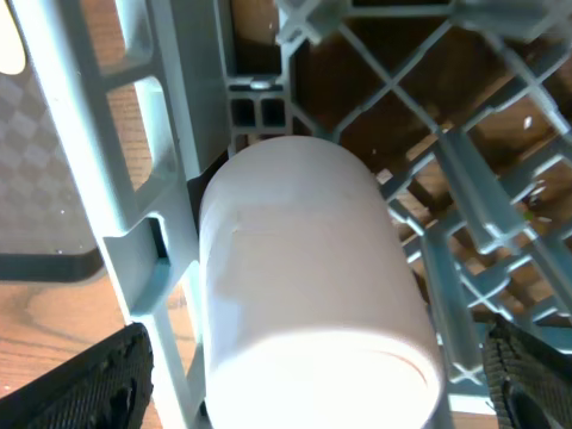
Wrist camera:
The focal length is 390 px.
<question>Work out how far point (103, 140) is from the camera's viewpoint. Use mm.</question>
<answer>101 mm</answer>
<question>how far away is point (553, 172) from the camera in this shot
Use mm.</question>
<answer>177 mm</answer>
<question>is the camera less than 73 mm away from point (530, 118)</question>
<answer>no</answer>
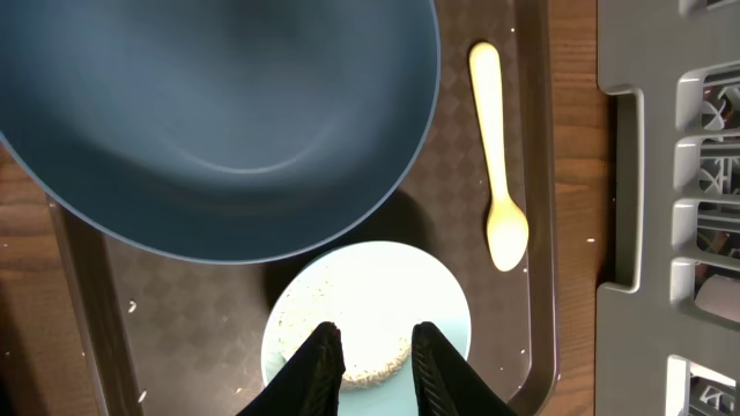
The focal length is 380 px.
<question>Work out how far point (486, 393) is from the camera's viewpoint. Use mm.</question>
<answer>60 mm</answer>
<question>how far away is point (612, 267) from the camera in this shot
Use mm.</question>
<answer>313 mm</answer>
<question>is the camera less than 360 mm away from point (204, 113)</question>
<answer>yes</answer>
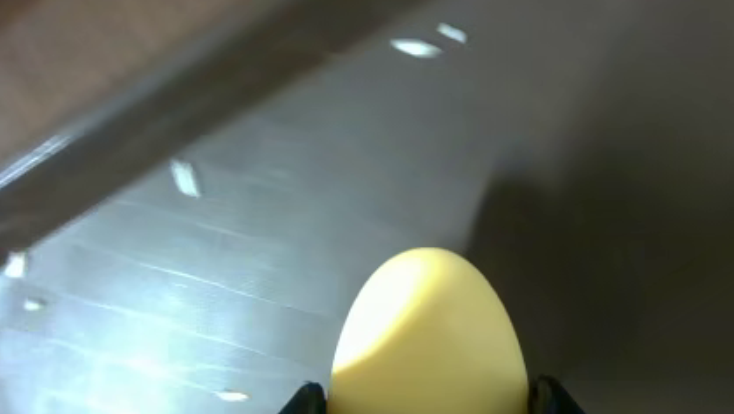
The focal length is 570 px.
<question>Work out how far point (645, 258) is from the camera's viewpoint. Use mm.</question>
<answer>115 mm</answer>
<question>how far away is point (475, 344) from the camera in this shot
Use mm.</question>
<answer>91 mm</answer>
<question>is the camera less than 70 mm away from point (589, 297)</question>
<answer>no</answer>
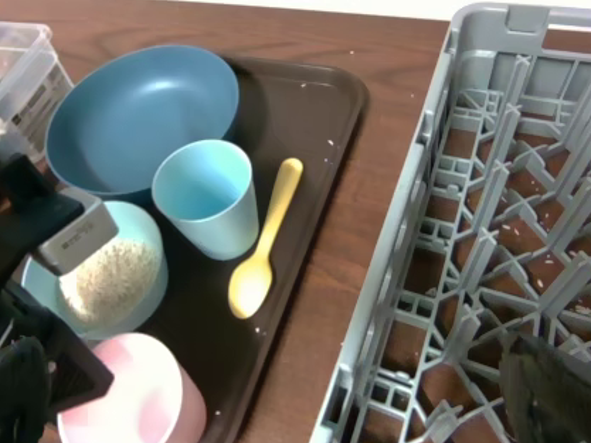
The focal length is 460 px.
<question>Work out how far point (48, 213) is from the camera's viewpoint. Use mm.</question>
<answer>229 mm</answer>
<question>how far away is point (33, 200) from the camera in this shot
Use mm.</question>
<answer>236 mm</answer>
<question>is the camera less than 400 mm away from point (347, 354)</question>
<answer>yes</answer>
